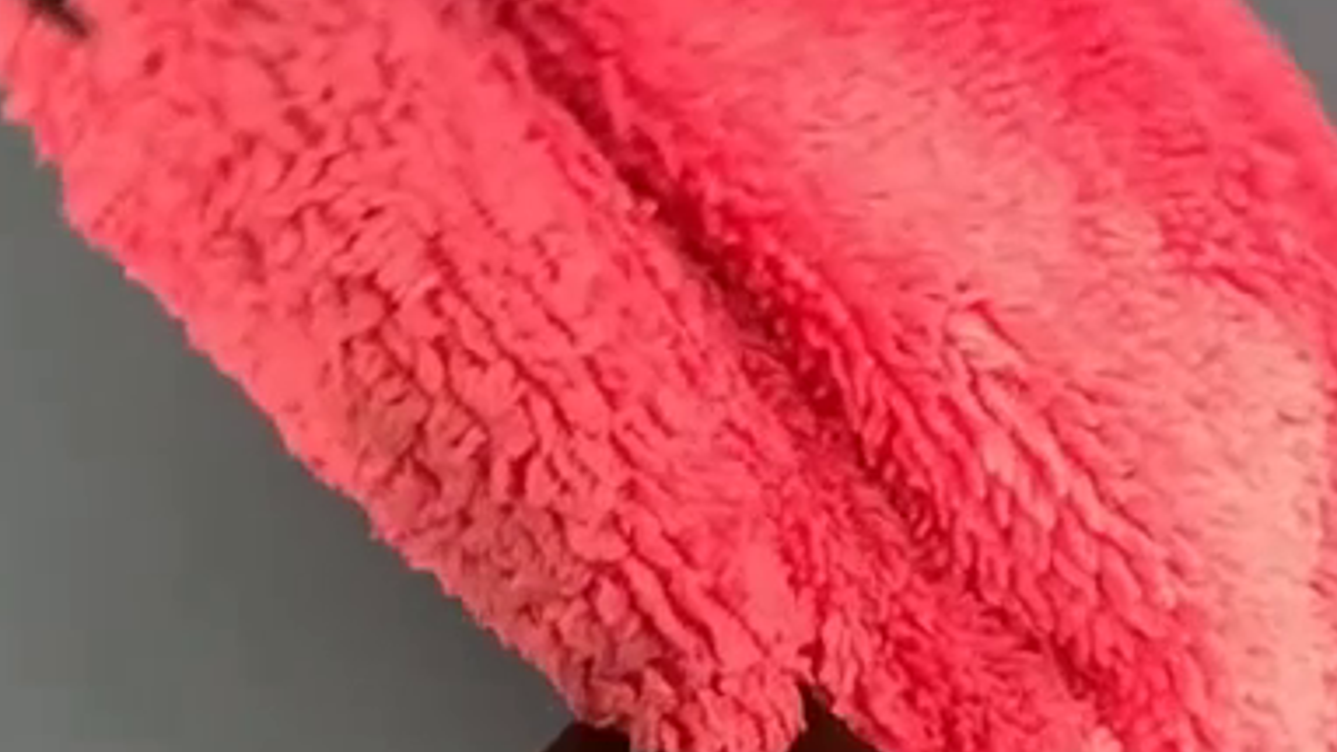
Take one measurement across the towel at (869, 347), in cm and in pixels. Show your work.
Physical size: about 9.7 cm
Edges: (460, 599), (1304, 80)
Size in the image = sqrt((1304 - 460)^2 + (599 - 80)^2) = 991 px
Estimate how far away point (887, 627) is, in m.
0.114
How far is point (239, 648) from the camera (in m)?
0.129
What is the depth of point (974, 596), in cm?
11.6
